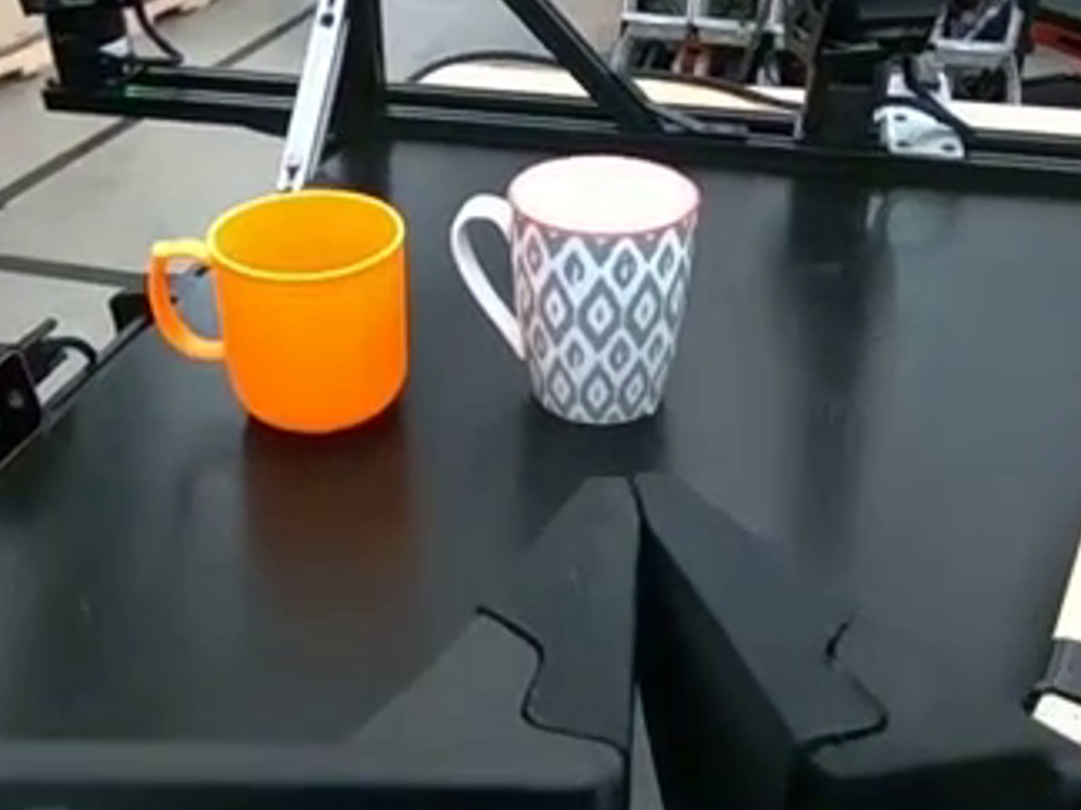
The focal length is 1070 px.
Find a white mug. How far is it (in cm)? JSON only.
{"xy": [595, 281], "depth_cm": 44.7}
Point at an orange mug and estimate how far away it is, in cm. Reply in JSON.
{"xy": [298, 308], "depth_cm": 44.5}
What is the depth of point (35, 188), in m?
2.814
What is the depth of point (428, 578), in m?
0.415
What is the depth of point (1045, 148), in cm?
73.3
